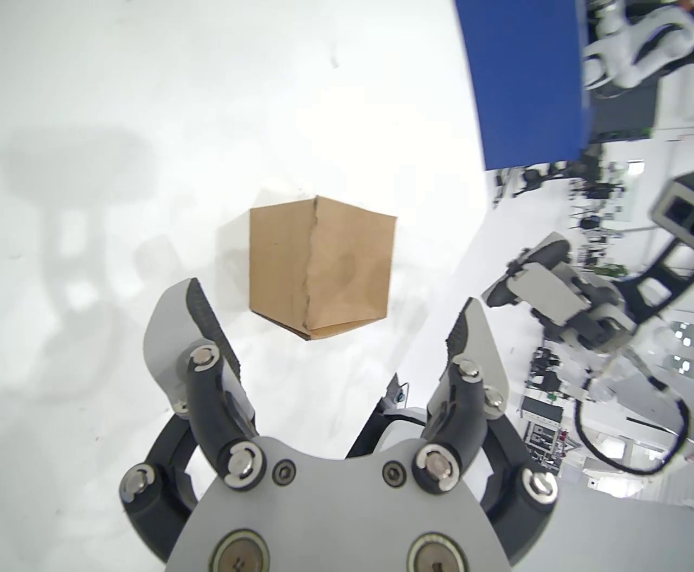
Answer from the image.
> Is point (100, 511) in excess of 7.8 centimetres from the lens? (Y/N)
Y
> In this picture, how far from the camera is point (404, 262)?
35.9 centimetres
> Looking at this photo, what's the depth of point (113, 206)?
13.9 centimetres
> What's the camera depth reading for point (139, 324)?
16.1 centimetres
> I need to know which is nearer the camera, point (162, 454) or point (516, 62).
Point (162, 454)
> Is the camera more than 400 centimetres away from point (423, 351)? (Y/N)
N
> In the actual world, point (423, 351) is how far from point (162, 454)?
219.2 centimetres
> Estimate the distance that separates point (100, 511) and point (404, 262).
37.6 centimetres
